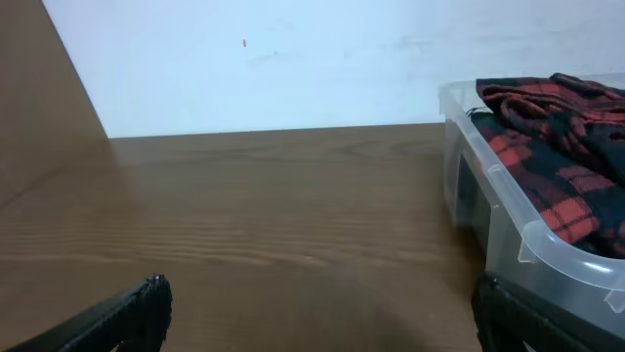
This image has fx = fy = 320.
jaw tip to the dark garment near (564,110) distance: 27.8 centimetres
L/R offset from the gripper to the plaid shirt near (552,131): 18.4 centimetres right
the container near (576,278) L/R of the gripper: right
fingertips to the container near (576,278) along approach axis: 3.2 centimetres
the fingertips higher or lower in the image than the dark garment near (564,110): lower
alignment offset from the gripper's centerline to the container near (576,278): 11.4 centimetres right, 2.6 centimetres down
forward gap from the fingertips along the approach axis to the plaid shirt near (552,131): 16.3 centimetres
